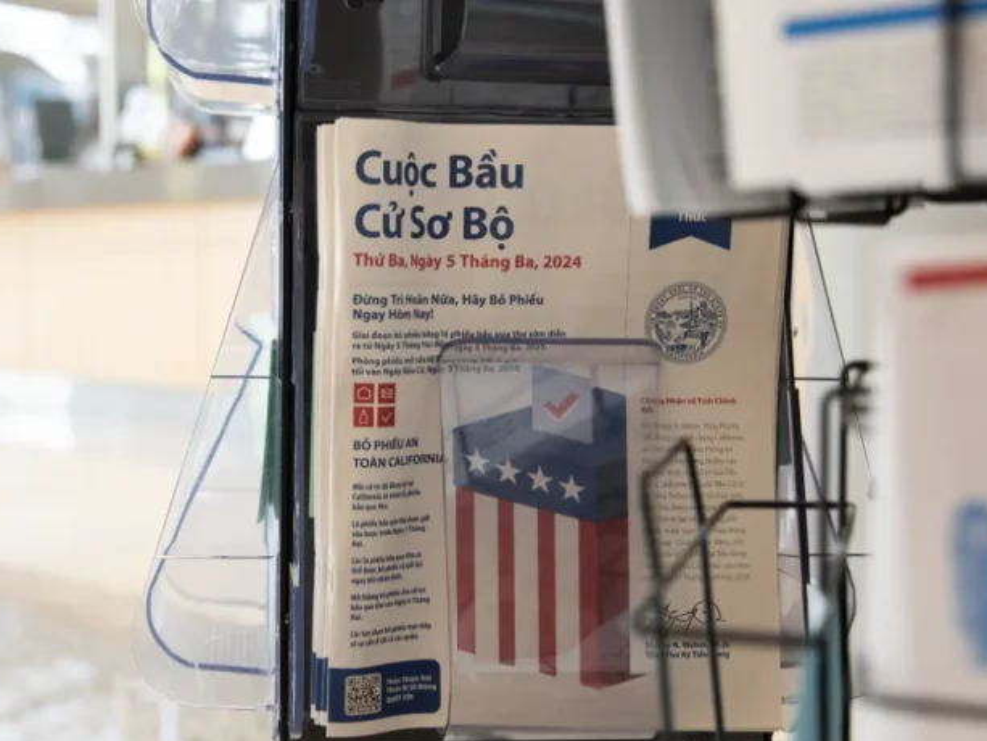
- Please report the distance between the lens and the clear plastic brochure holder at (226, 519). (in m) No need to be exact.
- 0.85 meters
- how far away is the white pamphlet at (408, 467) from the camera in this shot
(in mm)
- 776 millimeters
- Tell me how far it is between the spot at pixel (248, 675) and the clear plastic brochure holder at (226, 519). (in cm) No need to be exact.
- 8 centimeters
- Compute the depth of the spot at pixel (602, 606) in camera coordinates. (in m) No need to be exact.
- 0.79 meters
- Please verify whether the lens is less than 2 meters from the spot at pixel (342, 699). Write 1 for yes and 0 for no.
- 1
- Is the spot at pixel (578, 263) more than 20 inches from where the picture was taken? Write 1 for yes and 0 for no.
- 1
